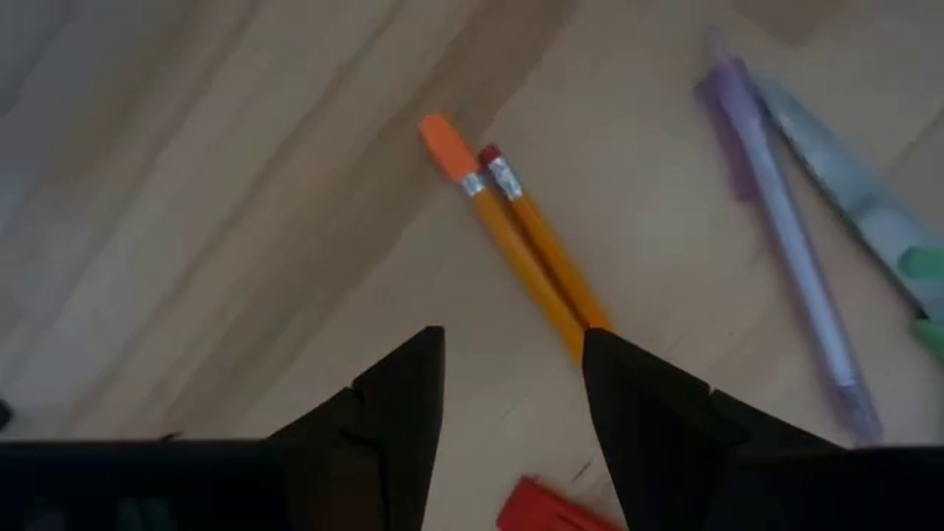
Which direction, left or right, would the green-handled scissors at x=906, y=245 travel in this view if relocated to the gripper's other side?
[A] right
[B] left
Answer:
[B] left
If the red eraser at x=539, y=511 were knocked directly away from the green-handled scissors at x=906, y=245, would it slide toward the left or right edge of the picture?
[A] left
[B] right
Answer:
[A] left
If the hand sits mid-frame, which side of it, left or right, has more room to spare because of the purple pen at x=732, y=89?
[A] right
[B] left
Answer:
[B] left
Gripper shoves the purple pen at x=732, y=89 sideways, camera view: which way does it go, right or left?
[A] left
[B] right
Answer:
[B] right
